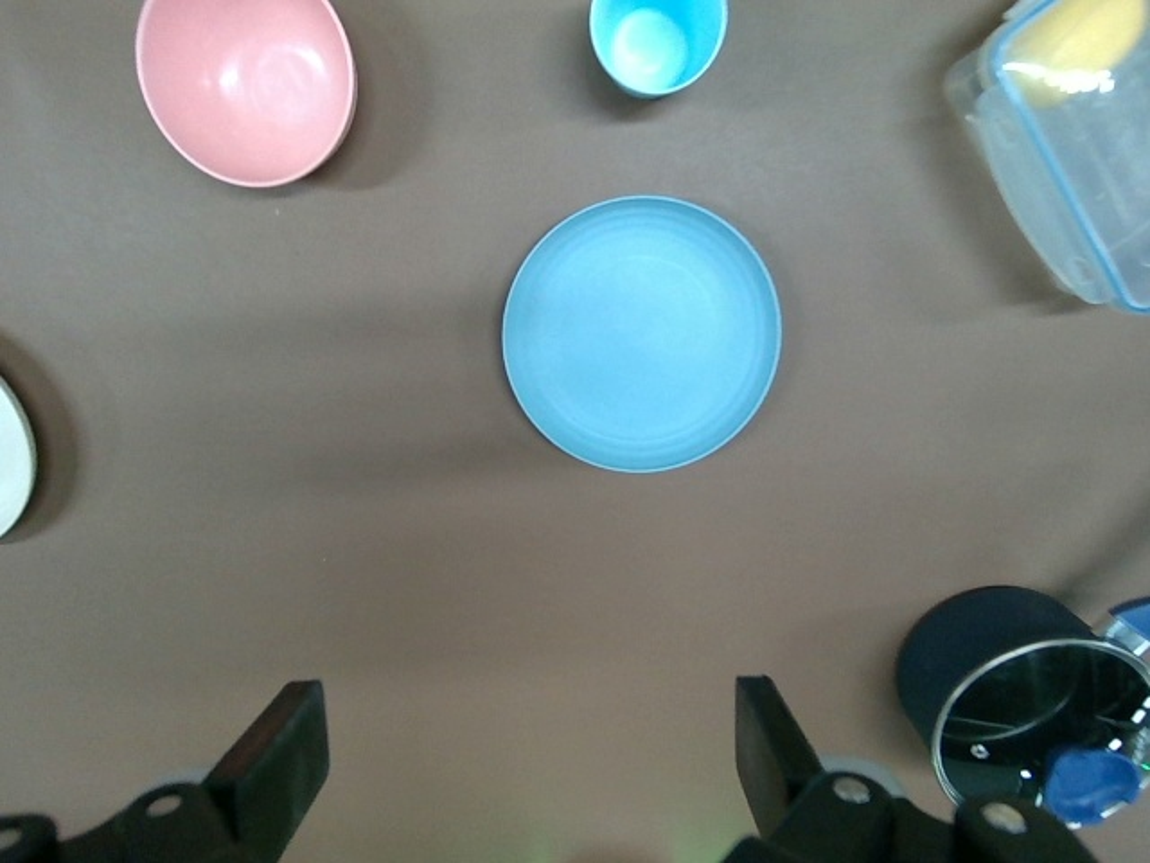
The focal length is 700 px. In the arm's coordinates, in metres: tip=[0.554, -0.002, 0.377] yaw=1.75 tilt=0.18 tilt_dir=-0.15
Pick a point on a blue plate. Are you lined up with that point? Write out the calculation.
Blue plate: at (644, 322)
Where the gripper would land: (588, 373)
Gap right in the image ≈ 0.040 m
Gap up in the image ≈ 0.038 m
Image right, in the arm's axes = (cos(yaw), sin(yaw)) = (cos(1.75), sin(1.75)) = (-0.178, 0.984)
Image up, in the arm's axes = (-sin(yaw), cos(yaw)) = (-0.984, -0.178)
Move = gap right × image right + gap up × image up = 0.040 × (-0.178, 0.984) + 0.038 × (-0.984, -0.178) = (-0.045, 0.033) m
Goal = tip + move = (0.554, -0.002) + (-0.045, 0.033) = (0.509, 0.031) m
Distance to move = √((-0.045)² + 0.033²) = 0.056 m
Lined up (within 0.02 m)? 0.056 ≥ 0.02, so no
